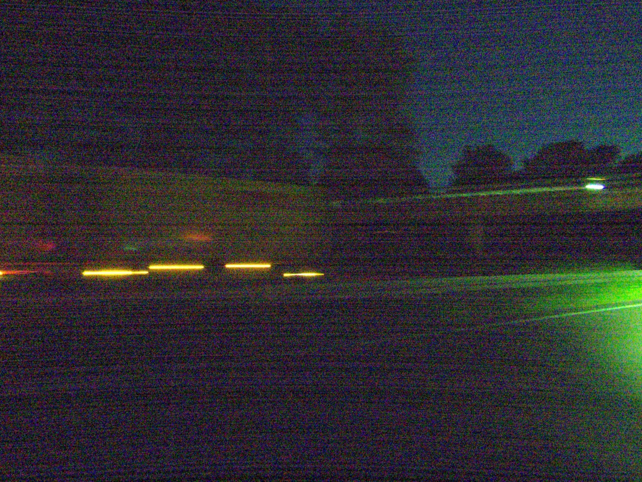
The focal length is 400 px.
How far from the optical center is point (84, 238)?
451 inches

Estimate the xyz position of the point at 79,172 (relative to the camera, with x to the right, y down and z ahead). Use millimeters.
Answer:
(-7156, -1952, 11375)

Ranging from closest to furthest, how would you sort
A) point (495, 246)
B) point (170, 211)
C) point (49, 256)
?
point (49, 256), point (170, 211), point (495, 246)

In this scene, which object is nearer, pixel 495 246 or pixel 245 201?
pixel 245 201

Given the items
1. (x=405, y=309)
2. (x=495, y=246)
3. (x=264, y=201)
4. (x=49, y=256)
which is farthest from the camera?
(x=495, y=246)

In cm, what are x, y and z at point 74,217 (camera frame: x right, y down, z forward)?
(-728, -66, 1135)

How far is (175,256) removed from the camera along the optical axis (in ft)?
42.3

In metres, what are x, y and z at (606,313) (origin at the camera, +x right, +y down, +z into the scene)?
(6.28, 1.54, 9.01)

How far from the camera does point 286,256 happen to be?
15112 millimetres

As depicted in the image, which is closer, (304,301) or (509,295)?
(304,301)

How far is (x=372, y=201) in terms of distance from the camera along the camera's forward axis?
32.9 meters

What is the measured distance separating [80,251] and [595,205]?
37923mm

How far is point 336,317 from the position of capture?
23.7 ft

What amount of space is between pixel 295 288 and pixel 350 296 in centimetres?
121

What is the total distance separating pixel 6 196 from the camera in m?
10.4

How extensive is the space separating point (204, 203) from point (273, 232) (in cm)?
278

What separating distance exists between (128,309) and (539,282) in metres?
9.67

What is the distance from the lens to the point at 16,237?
10.6 metres

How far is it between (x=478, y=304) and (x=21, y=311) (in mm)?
8056

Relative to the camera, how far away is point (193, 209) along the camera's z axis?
13195mm

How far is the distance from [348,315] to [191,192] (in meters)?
8.12

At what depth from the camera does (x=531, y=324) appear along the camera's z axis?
24.9ft

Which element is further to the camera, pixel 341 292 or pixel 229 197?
pixel 229 197
